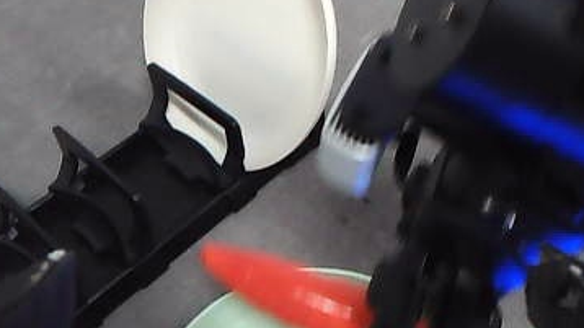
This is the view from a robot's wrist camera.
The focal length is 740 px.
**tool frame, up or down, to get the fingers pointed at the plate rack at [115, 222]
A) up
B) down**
B) down

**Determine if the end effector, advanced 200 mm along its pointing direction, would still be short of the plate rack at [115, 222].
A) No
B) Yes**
B) Yes

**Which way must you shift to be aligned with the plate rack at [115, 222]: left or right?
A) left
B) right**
A) left

